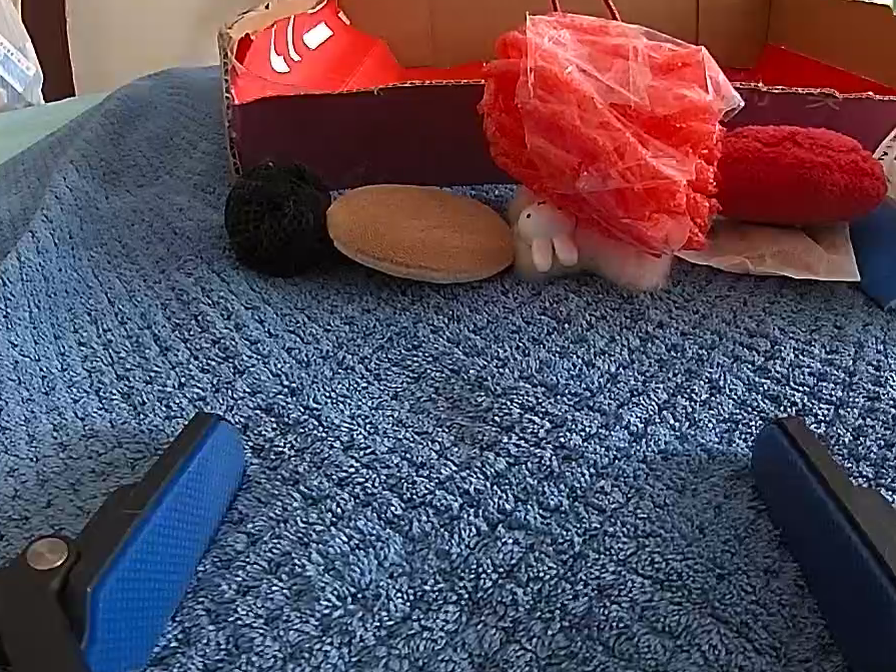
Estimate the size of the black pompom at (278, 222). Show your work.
True size ≈ 3.2 cm
Endpoints: (274, 164), (282, 275)
Size in the image = √((282 − 274)² + (275 − 164)²) = 111 px
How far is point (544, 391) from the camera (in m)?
0.126
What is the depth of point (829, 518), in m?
0.074
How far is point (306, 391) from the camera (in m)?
0.125
